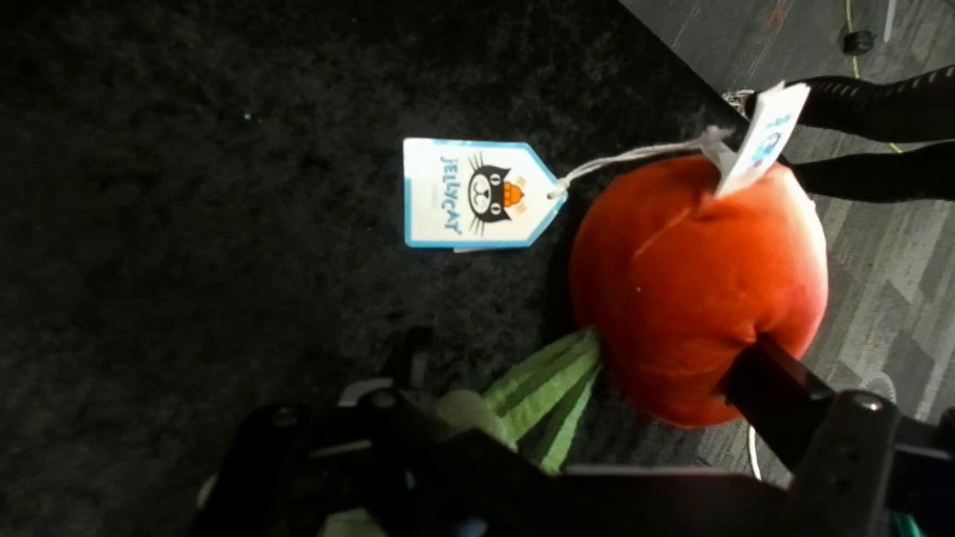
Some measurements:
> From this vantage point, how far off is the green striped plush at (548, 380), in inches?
Roughly 7.0 inches.
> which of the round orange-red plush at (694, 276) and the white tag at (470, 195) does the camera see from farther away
Looks like the white tag.
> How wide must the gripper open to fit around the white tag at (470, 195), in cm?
The white tag at (470, 195): about 3.5 centimeters.
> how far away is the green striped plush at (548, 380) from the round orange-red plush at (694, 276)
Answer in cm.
Roughly 5.8 centimeters.
